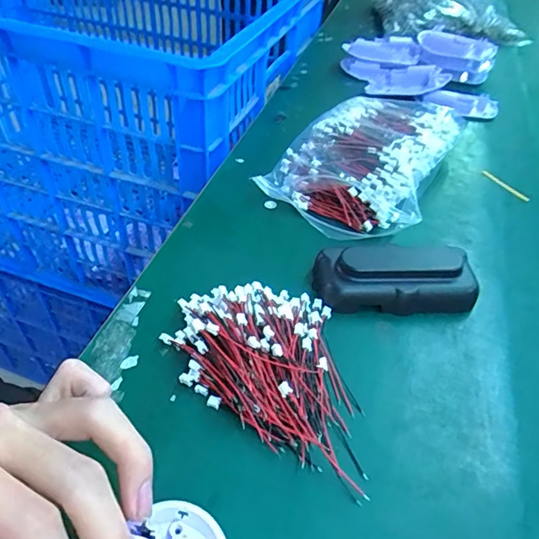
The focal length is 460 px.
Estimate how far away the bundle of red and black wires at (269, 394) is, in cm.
27.4
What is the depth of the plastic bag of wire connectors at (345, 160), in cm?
41.8
